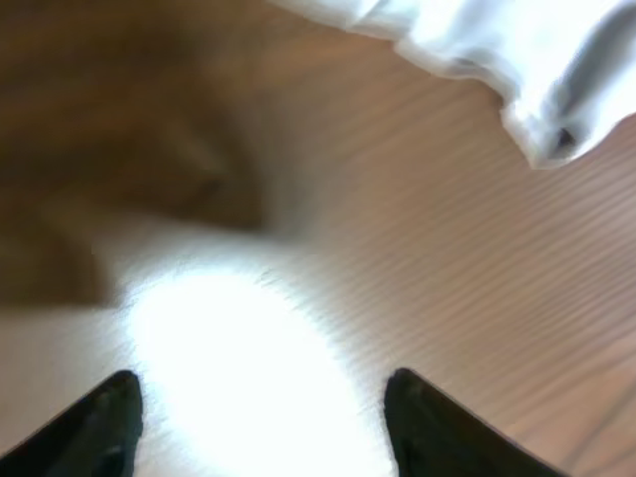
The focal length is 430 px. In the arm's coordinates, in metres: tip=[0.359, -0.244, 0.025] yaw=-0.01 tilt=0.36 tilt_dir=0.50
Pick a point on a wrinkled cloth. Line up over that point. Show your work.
Wrinkled cloth: at (581, 58)
Spot straight below the gripper: (224, 322)
Gap right in the image ~ 0.118 m
Gap up in the image ~ 0.077 m
Image right, in the arm's axes = (cos(yaw), sin(yaw)) = (cos(-0.01), sin(-0.01)) = (1.000, -0.010)
Image up, in the arm's axes = (-sin(yaw), cos(yaw)) = (0.010, 1.000)
Move = gap right * image right + gap up * image up = 0.118 * (1.000, -0.010) + 0.077 * (0.010, 1.000) = (0.119, 0.076) m
Goal = tip + move = (0.359, -0.244) + (0.119, 0.076) = (0.478, -0.168) m
Distance to move = sqrt(0.119**2 + 0.076**2) = 0.141 m
Already lined up (within 0.02 m)? 0.141 >= 0.02, so no
